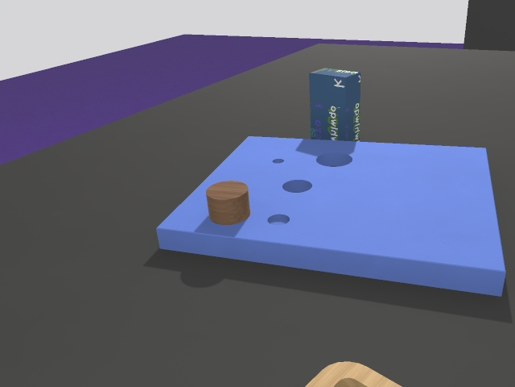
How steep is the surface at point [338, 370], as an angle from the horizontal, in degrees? About 0 deg
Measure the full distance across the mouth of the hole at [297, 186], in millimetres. About 22 mm
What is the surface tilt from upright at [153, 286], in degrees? About 90 deg
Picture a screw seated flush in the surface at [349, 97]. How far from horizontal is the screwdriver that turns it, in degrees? About 0 deg
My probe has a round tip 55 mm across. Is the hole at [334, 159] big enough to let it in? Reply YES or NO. NO
